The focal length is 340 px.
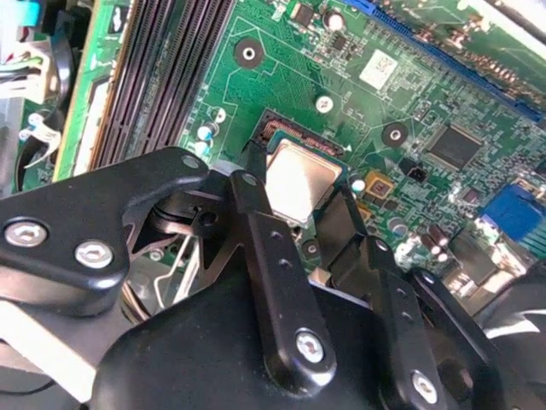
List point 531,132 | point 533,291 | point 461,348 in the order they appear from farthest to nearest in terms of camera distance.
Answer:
point 531,132, point 533,291, point 461,348

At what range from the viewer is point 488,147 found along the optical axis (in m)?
0.161

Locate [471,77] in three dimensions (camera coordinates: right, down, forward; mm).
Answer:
(81, -51, 136)

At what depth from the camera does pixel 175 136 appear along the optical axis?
15.4 centimetres

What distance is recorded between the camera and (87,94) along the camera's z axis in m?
0.118

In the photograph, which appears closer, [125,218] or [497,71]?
[125,218]

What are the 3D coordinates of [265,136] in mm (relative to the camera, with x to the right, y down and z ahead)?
(-3, -31, 155)

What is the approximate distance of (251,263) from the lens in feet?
0.264

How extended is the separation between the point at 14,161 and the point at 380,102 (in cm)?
18.5

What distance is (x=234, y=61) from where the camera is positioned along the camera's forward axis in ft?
0.463

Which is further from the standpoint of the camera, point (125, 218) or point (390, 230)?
point (390, 230)

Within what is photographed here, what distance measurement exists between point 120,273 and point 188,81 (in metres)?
0.100

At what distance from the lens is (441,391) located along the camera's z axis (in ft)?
0.230

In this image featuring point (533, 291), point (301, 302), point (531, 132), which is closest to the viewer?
point (301, 302)

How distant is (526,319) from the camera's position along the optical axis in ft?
0.434

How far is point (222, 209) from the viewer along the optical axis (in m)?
0.107

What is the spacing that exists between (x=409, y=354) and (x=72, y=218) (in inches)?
3.07

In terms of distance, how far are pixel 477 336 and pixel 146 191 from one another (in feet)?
0.344

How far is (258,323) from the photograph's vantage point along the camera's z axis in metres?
0.069

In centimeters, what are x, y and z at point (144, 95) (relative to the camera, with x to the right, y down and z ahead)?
(-5.5, -4.6, 14.4)

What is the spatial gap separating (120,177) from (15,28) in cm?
7.6

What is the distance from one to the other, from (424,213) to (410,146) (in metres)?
0.041
